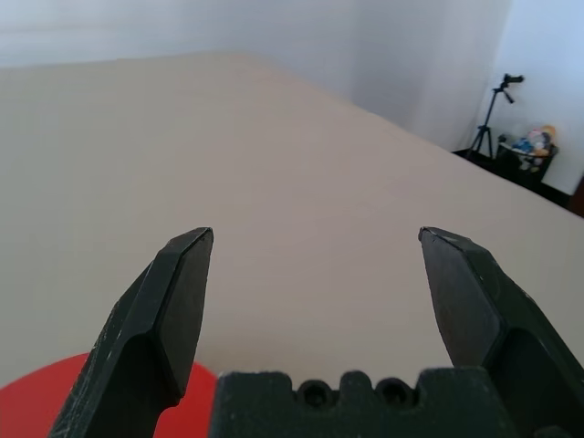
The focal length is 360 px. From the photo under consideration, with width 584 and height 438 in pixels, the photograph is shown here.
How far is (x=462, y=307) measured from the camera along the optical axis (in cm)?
9.3

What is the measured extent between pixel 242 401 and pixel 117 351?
0.031 metres

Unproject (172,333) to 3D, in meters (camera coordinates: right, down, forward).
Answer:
(-0.028, 0.028, 0.087)

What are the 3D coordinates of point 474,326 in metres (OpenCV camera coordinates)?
(0.045, 0.026, 0.086)

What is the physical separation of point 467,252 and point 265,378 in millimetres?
65

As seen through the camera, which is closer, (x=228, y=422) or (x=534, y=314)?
(x=228, y=422)

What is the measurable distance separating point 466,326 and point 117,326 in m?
0.084

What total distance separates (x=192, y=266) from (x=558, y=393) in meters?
0.088

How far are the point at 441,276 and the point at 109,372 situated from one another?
0.293ft

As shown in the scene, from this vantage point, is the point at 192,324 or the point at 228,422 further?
the point at 192,324

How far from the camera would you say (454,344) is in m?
0.095

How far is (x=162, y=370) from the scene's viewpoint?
84mm

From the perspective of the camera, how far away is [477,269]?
0.090 m

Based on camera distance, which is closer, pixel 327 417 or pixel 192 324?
pixel 327 417

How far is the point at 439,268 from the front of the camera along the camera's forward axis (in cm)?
10.7

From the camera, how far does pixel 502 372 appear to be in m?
0.080

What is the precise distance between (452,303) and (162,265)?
7.9 cm

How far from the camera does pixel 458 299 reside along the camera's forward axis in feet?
0.312

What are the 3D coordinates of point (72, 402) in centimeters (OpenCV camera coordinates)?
(-3.9, 3.3, 6.4)

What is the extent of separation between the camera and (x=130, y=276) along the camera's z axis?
235 mm

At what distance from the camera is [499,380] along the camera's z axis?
8.0 centimetres
